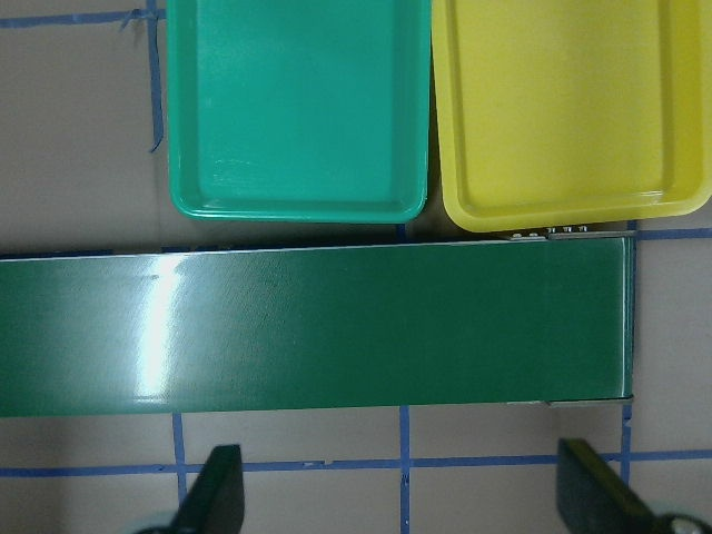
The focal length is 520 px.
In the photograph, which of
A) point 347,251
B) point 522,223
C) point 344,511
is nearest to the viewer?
point 347,251

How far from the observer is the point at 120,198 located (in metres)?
0.534

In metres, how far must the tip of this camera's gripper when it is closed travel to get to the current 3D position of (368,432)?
0.416

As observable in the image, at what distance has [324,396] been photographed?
0.481m

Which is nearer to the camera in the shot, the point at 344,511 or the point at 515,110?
the point at 515,110

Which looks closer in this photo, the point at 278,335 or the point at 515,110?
the point at 278,335

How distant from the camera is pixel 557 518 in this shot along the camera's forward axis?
0.565 m

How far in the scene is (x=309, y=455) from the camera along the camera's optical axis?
0.563 metres

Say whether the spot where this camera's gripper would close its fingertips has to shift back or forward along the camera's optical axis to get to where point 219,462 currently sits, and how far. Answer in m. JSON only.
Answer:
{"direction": "back", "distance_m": 0.028}

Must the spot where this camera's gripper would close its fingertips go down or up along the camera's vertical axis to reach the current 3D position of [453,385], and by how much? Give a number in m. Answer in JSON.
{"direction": "down", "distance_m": 0.052}

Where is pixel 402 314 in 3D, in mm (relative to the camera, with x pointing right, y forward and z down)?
(40, 472, 43)

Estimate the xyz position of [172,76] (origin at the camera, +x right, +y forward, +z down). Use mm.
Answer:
(-180, 503, -186)

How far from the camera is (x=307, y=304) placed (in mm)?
474

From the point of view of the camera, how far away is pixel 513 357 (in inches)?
18.71

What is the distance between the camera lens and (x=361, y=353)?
0.477m

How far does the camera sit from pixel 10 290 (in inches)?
18.78

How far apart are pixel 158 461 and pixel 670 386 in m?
0.557

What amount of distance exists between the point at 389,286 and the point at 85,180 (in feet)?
1.097

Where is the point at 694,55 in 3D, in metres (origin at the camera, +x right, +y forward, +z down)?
(0.321, 0.490, -0.202)

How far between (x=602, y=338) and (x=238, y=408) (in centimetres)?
34.2

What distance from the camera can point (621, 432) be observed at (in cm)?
55.4

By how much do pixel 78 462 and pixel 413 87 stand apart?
53.7 centimetres

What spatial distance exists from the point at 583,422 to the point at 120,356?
47.5 cm

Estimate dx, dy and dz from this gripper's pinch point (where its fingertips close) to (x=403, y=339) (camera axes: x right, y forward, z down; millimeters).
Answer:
(29, 315, 9)

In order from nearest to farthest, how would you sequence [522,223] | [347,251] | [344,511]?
[347,251] < [522,223] < [344,511]

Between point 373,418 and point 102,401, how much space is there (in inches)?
10.57

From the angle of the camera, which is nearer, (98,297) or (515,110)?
(98,297)
